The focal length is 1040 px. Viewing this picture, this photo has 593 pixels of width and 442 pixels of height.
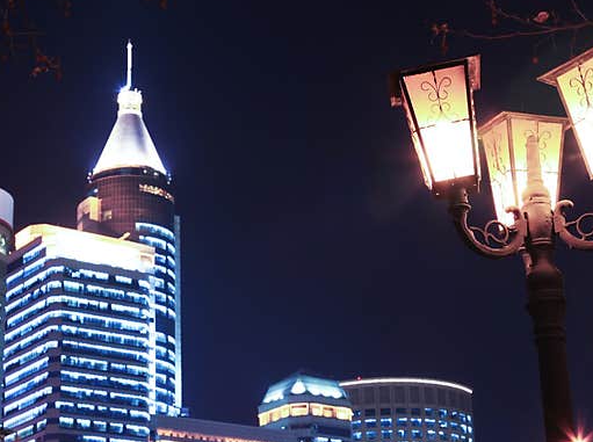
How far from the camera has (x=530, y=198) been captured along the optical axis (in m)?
9.05

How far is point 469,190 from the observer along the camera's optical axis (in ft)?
29.4

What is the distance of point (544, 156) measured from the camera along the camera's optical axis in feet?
32.3

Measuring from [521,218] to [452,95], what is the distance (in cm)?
123

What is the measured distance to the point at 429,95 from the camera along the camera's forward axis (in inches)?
356

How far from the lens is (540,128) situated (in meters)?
9.82

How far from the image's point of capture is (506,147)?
9.70 meters

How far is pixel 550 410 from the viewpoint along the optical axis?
769 cm

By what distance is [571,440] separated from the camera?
24.5 ft

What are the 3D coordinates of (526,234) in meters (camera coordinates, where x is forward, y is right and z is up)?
(8.85, 1.97, -0.12)

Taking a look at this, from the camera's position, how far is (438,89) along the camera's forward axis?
29.5 ft

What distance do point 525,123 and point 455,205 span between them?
1461 mm

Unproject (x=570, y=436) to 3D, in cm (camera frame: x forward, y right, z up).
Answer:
(750, 201, -158)

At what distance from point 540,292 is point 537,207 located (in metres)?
1.03

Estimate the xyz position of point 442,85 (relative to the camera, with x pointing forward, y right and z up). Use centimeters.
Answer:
(899, 126, 117)

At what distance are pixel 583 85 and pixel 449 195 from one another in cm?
166
